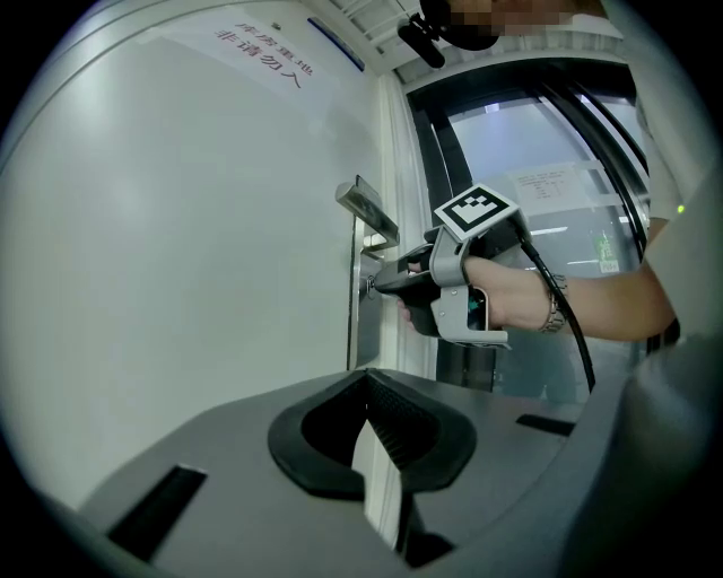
What's the depth to the handle near [367, 209]? Roughly is fine. 180 mm.
distance from camera to the surface at [374, 335]? Roughly is fine. 265 mm.
Please tell me whether the surface at [330, 193] or the surface at [260, 229] is farther from the camera. The surface at [330, 193].
